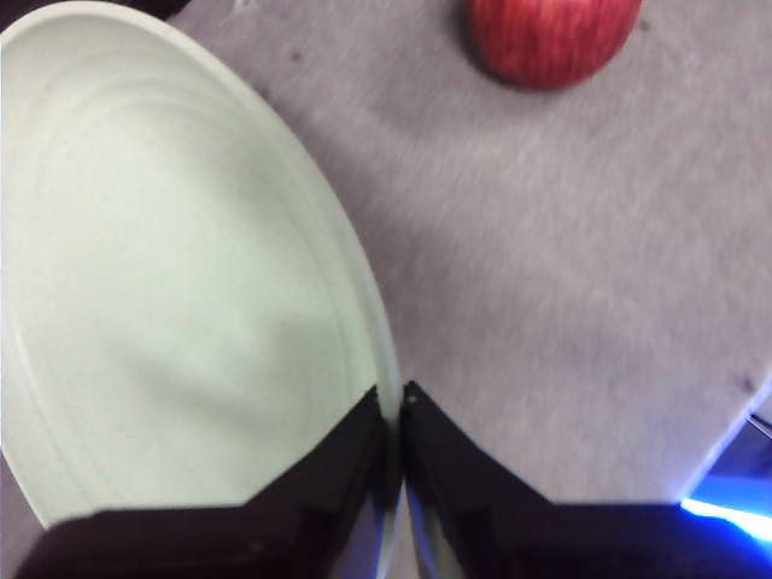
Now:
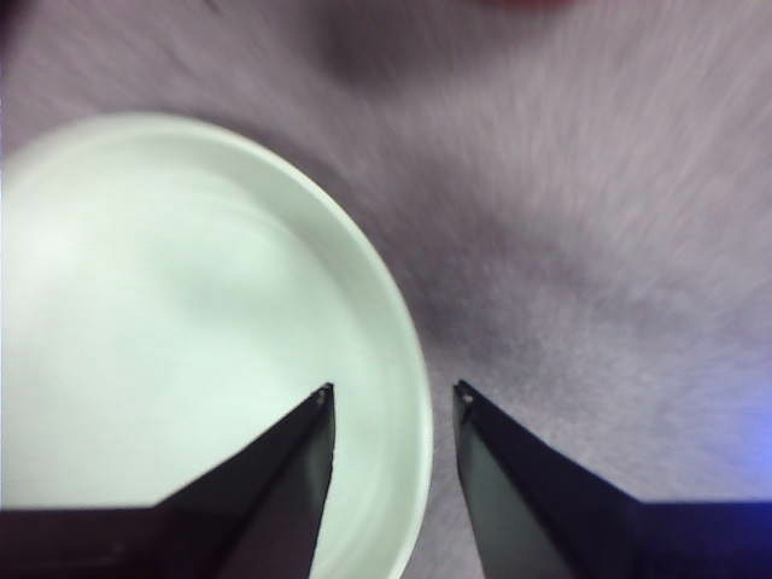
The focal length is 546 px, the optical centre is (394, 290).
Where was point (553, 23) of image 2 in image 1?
[548, 105]
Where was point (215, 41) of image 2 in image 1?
[293, 85]
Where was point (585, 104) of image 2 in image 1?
[567, 161]
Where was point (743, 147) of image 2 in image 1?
[676, 202]
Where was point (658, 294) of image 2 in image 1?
[612, 301]
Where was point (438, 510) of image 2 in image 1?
hidden
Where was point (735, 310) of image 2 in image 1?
[667, 317]
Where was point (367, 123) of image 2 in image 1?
[405, 157]
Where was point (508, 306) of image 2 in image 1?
[500, 302]
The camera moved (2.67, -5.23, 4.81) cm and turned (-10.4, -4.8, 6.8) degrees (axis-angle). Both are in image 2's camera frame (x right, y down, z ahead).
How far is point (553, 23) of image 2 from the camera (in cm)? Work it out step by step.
In image 1: (548, 105)
Lens distortion: small
With the camera's turn undone = (548, 105) rotated by (10.4, 4.8, -6.8) degrees = (583, -44)
Shift in y = -44 - 23 = -67 px
Pixels from centre = -44 - 290 = -334 px
Depth = (focal length * move down - pixels from centre * move ahead) / shift = (546 * (-5.23) - (-334) * 4.81) / (-67) = (-2855.58 - (-1606.54)) / (-67) = -1249.04 / (-67) = 18.6 cm
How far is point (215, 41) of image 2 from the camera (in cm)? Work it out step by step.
In image 1: (293, 85)
Lens distortion: small
With the camera's turn undone = (293, 85) rotated by (10.4, 4.8, -6.8) degrees = (302, -21)
Shift in x = 302 - 215 = 87 px
Pixels from centre = 302 - 394 = -92 px
Depth = (focal length * move right - pixels from centre * move ahead) / shift = (546 * 2.67 - (-92) * 4.81) / 87 = (1457.82 - (-442.52)) / 87 = 1900.34 / 87 = 21.8 cm
